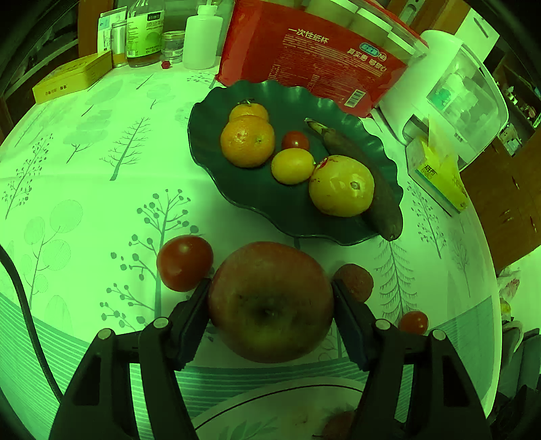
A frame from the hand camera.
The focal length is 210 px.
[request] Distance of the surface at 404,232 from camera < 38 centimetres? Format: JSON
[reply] {"value": true}
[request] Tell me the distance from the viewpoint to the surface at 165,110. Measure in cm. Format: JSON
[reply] {"value_cm": 20.0}
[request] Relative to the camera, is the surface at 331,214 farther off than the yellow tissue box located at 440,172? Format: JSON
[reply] {"value": false}
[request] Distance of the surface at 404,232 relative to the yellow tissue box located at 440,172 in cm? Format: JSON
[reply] {"value_cm": 15.2}
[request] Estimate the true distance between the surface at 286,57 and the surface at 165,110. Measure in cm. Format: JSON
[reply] {"value_cm": 16.8}
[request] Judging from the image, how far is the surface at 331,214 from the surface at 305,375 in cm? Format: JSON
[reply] {"value_cm": 12.4}
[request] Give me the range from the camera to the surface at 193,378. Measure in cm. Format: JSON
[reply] {"value_cm": 10.0}
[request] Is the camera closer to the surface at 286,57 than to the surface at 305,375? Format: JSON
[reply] {"value": false}
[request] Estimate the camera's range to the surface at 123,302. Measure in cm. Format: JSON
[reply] {"value_cm": 10.8}
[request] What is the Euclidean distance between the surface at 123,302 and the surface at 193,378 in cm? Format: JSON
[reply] {"value_cm": 6.7}
